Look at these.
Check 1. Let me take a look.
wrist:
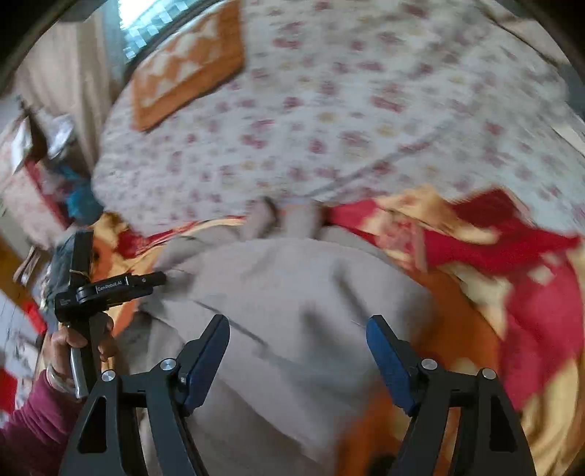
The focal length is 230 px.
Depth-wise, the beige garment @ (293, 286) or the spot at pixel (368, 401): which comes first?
spot at pixel (368, 401)
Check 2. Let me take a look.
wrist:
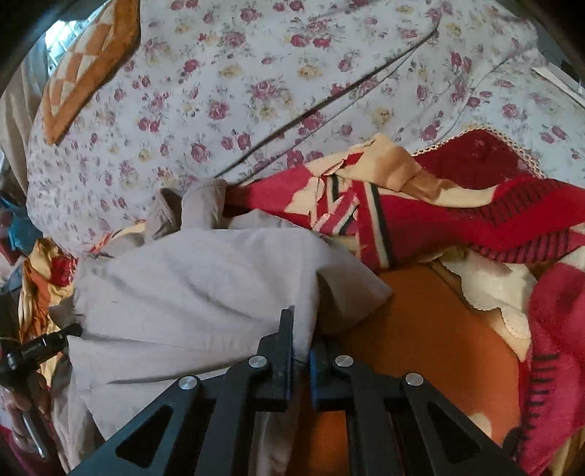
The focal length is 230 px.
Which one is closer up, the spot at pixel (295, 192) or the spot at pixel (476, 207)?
spot at pixel (476, 207)
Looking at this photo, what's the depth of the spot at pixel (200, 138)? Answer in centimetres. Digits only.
24.9
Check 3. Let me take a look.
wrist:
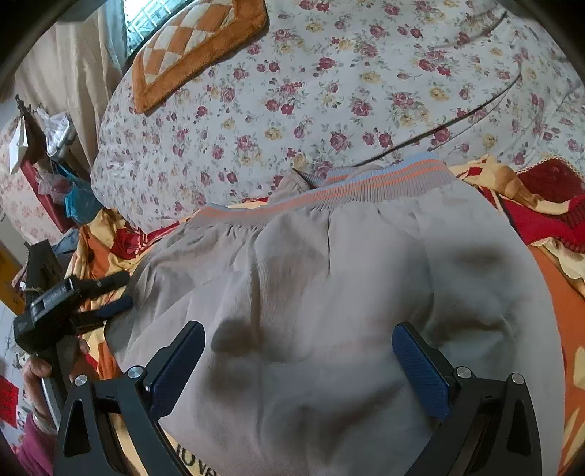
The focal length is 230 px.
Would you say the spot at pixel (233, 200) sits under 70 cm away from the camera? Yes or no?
yes
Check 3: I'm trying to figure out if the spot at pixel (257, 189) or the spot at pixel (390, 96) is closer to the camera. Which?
spot at pixel (390, 96)
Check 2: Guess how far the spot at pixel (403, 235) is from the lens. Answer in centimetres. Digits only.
15.3
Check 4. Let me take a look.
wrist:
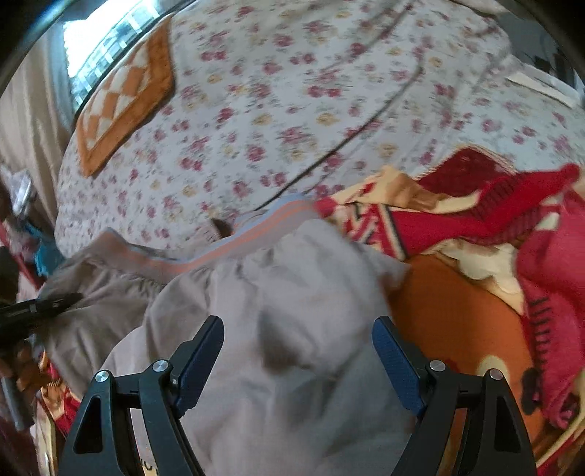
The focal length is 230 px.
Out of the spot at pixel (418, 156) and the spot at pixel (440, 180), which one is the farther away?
spot at pixel (418, 156)
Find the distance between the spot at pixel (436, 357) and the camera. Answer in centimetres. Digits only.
12.2
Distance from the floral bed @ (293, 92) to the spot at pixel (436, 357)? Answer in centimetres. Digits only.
38.5
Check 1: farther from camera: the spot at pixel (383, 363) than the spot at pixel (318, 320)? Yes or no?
no
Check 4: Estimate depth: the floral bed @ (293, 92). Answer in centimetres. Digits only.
28.9
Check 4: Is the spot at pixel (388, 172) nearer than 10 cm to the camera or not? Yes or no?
no
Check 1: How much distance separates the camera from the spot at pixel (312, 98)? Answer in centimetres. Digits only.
33.2
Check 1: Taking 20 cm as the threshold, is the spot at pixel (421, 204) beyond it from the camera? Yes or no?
yes
